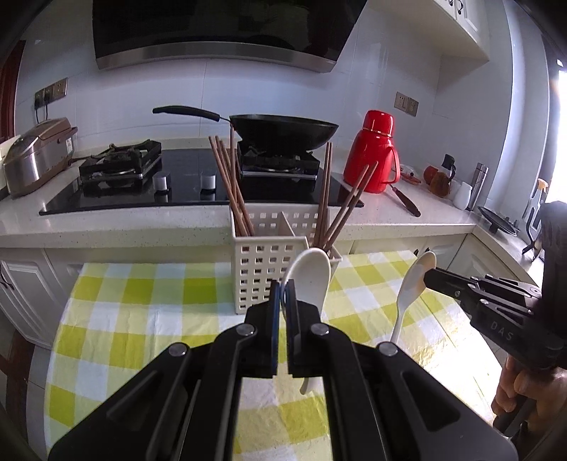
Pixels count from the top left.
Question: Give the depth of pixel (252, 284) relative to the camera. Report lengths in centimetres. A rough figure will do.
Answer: 28

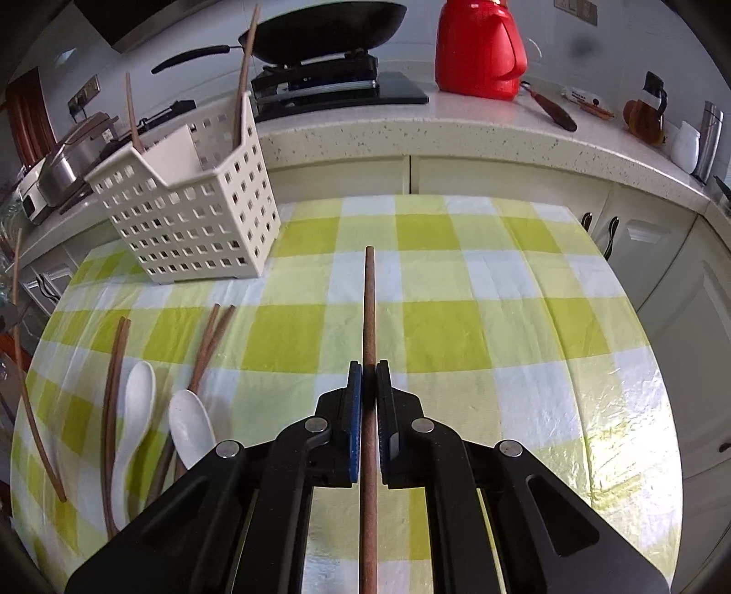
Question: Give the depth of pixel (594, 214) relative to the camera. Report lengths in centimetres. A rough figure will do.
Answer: 30

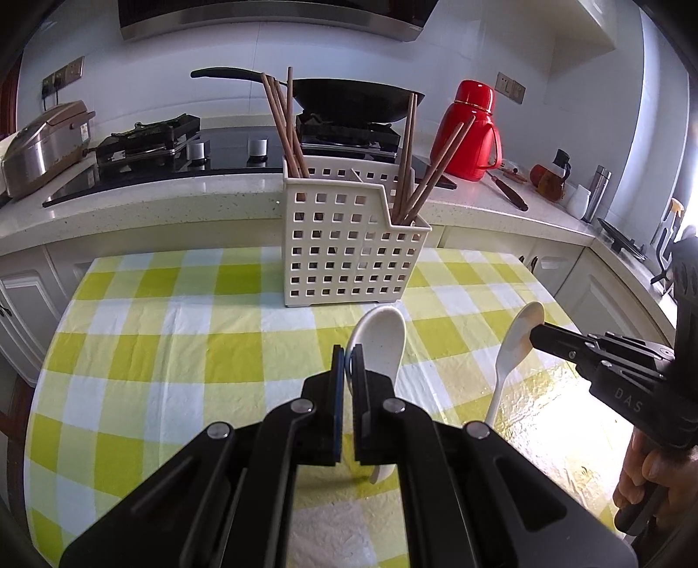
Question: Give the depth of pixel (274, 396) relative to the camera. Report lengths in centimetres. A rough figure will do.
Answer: 21

